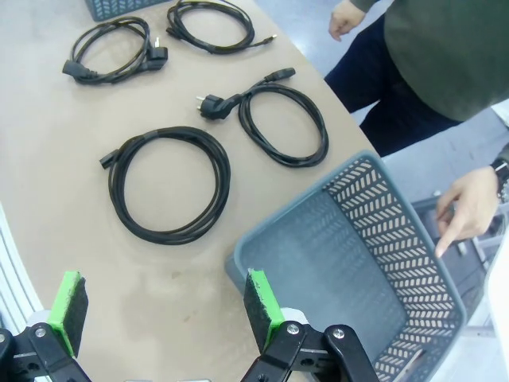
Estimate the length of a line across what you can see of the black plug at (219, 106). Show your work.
True size ≈ 5.9 cm
Edge pixels: (197, 107), (234, 106)
Apparent size = sqrt((234 - 197)^2 + (107 - 106)^2) = 37 px
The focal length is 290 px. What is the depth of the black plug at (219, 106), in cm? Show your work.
Depth = focal length * true size / apparent size = 290 * 5.9 / 37 = 46.2 cm
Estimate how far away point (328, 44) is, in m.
1.50
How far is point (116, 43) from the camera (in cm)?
46.0
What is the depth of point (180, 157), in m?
0.44
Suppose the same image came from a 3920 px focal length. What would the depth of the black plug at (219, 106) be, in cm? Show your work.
Depth = focal length * true size / apparent size = 3920 * 5.9 / 37 = 625.1 cm
